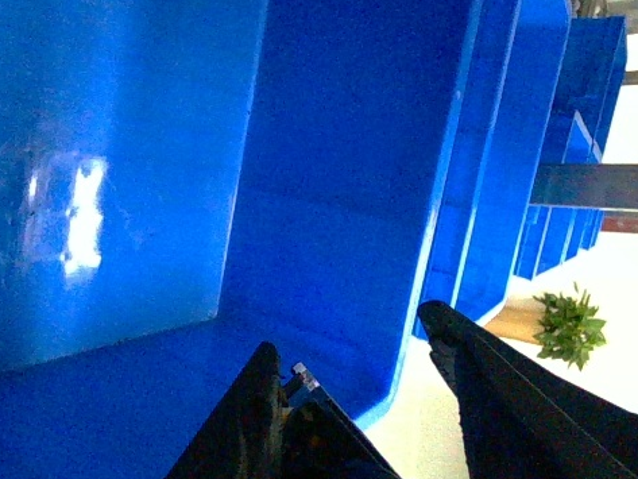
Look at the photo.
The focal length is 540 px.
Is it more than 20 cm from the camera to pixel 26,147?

yep

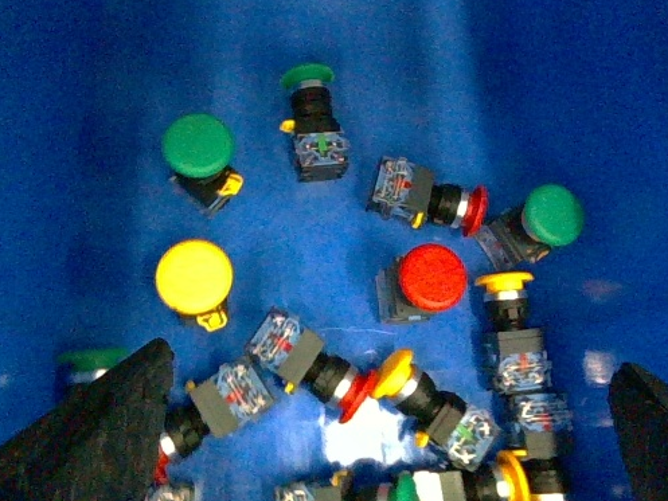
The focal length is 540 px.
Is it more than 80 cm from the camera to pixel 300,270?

nope

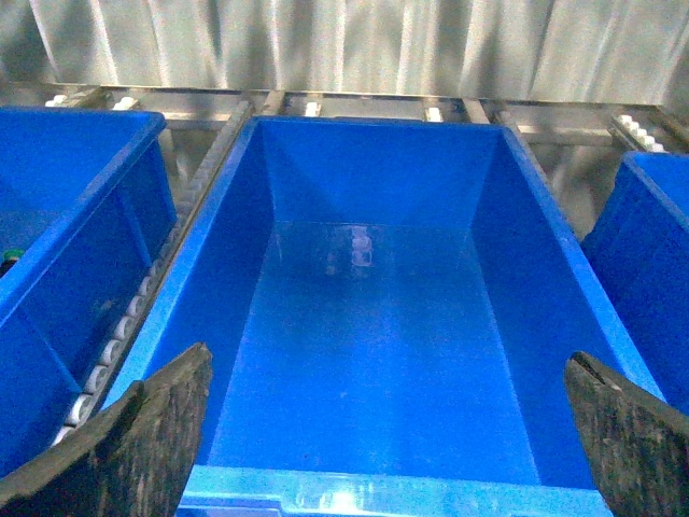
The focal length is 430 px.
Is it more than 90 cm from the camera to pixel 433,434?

nope

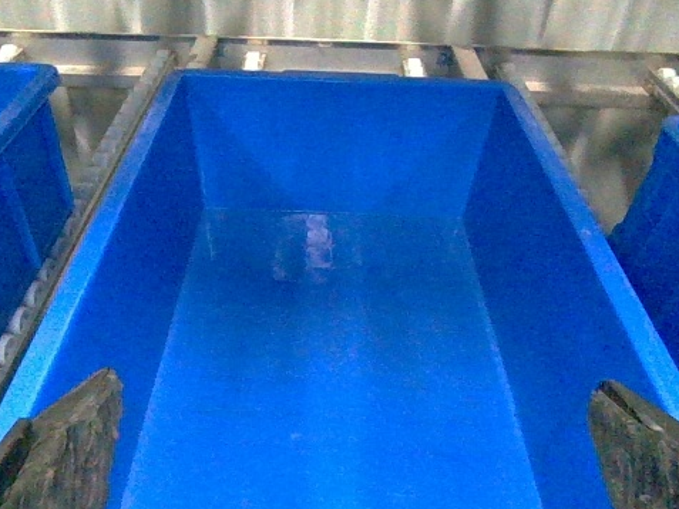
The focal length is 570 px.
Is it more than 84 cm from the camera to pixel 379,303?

nope

